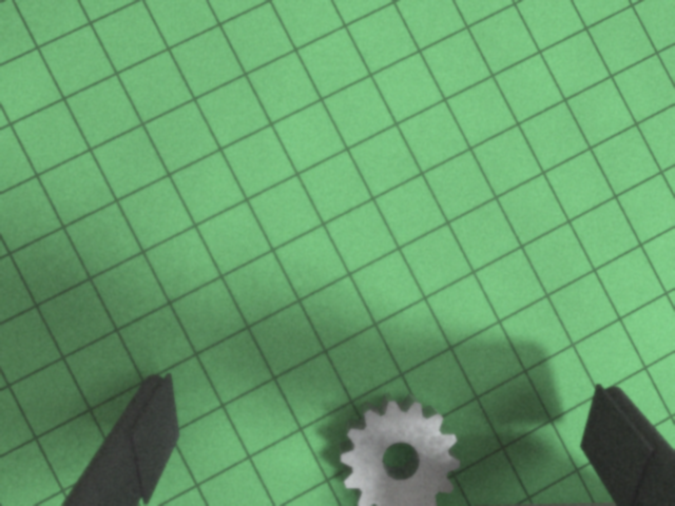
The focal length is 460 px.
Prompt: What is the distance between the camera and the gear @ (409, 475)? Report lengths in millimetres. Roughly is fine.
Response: about 115 millimetres

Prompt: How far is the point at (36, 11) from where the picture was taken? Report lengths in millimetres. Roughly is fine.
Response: about 121 millimetres

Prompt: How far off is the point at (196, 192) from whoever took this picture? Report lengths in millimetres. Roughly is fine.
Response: about 121 millimetres

